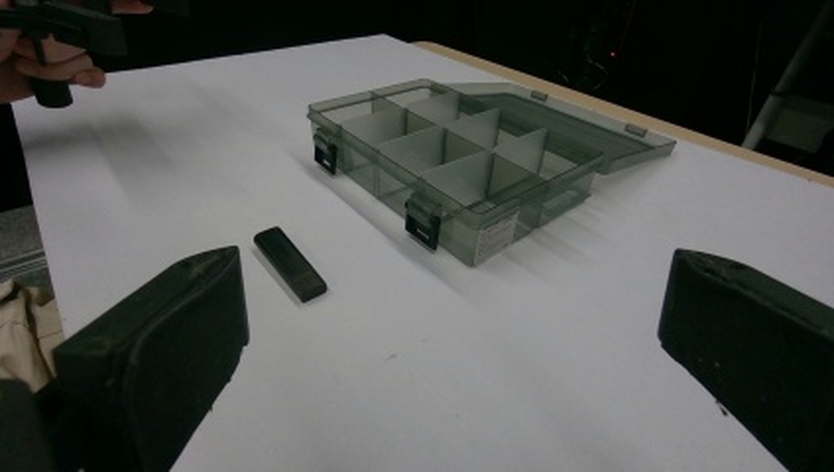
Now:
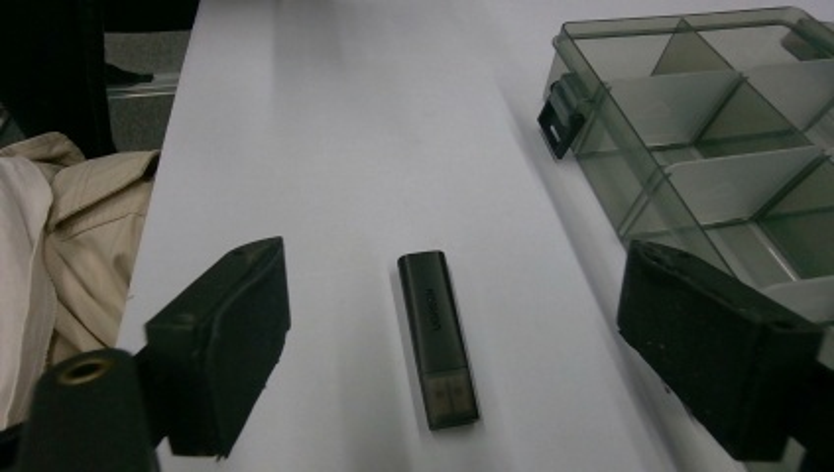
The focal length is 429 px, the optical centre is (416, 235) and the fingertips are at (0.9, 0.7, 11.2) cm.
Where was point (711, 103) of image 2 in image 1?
[398, 123]
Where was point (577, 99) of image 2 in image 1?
[327, 137]
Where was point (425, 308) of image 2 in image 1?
[278, 251]
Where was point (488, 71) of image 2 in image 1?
[276, 145]
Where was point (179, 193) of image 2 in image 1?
[77, 258]
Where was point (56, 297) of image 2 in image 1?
out of view
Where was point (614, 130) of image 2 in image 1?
[357, 148]
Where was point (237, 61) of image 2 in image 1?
[80, 177]
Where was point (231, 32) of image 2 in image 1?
[64, 162]
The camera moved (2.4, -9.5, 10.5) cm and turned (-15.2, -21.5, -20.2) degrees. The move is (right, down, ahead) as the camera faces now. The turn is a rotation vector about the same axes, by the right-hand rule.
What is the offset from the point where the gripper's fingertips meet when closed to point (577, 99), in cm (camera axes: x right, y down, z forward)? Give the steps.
Same point in image 1: (327, 137)
Lens distortion: small
Corrected for the turn = (327, 137) rotated by (15.2, 21.5, 20.2) degrees = (553, 7)
Disparity in y = 7 − 99 = -92 px
Pixels from centre = 7 − 235 = -228 px
Depth = (focal length × move down − pixels from centre × move ahead) / disparity = (429 × (-9.5) − (-228) × 10.5) / (-92) = (-4075.5 − (-2394)) / (-92) = -1681.5 / (-92) = 18.3 cm
Right of the camera = (x − centre x) × depth / focal length = (577 − 416) × 18.3 / 429 = 6.9 cm
Down from the camera = (y − centre y) × depth / focal length = (99 − 235) × 18.3 / 429 = -5.8 cm
From the fingertips = (right, down, depth) − fingertips = (6.9, -5.8, 18.3) − (0.9, 0.7, 11.2) = (6.0, -6.5, 7.1) cm
Between the fingers? no
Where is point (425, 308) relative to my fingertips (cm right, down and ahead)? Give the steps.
Same point in image 1: (278, 251)
Lens distortion: small
Corrected for the turn = (278, 251) rotated by (15.2, 21.5, 20.2) degrees = (462, 118)
Disparity in y = 118 − 308 = -190 px
Pixels from centre = 118 − 235 = -117 px
Depth = (focal length × move down − pixels from centre × move ahead) / disparity = (429 × (-9.5) − (-117) × 10.5) / (-190) = (-4075.5 − (-1228.5)) / (-190) = -2847 / (-190) = 15.0 cm
Right of the camera = (x − centre x) × depth / focal length = (425 − 416) × 15.0 / 429 = 0.3 cm
Down from the camera = (y − centre y) × depth / focal length = (308 − 235) × 15.0 / 429 = 2.6 cm
From the fingertips = (right, down, depth) − fingertips = (0.3, 2.6, 15.0) − (0.9, 0.7, 11.2) = (-0.6, 1.9, 3.8) cm
Between the fingers? no
